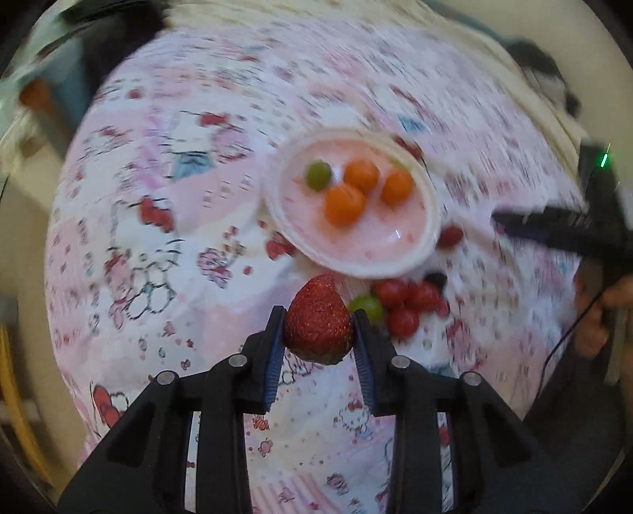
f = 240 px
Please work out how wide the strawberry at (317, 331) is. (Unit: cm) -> 2.9 cm
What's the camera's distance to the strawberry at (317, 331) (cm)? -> 9.9 cm
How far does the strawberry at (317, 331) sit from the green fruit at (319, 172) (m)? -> 0.195 m
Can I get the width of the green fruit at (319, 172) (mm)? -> 29 mm
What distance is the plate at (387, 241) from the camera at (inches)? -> 10.2 in
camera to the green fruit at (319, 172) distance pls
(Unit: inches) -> 10.0 in
